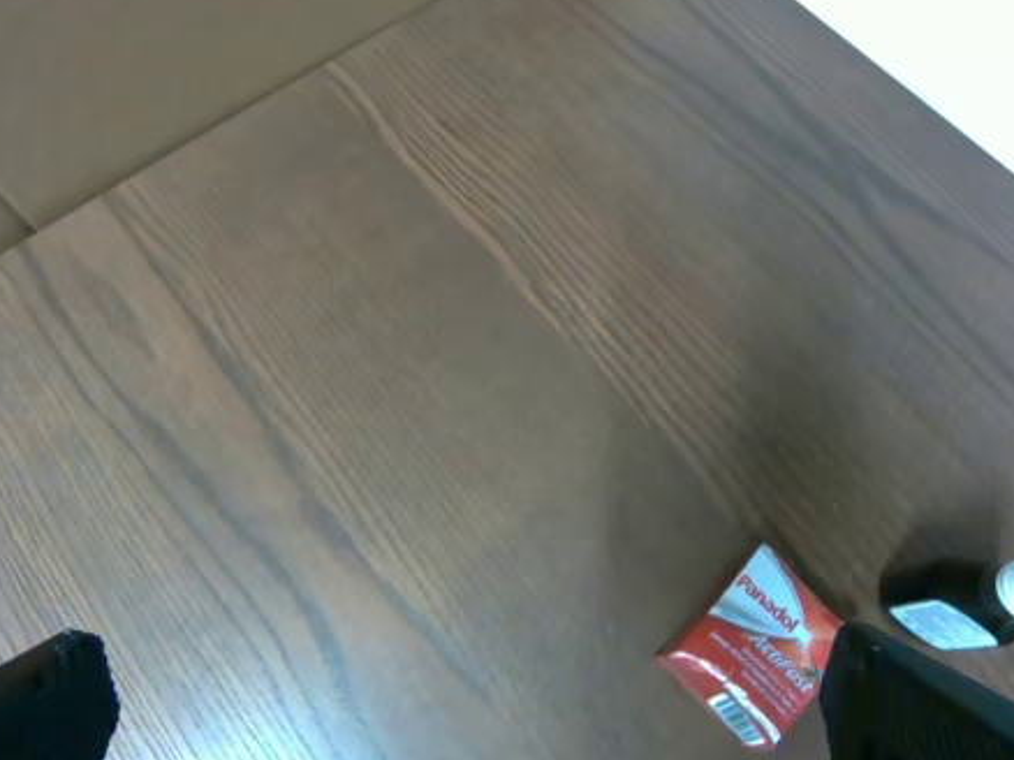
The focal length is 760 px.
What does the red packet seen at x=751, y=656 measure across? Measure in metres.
0.085
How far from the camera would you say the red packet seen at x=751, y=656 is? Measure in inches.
15.6
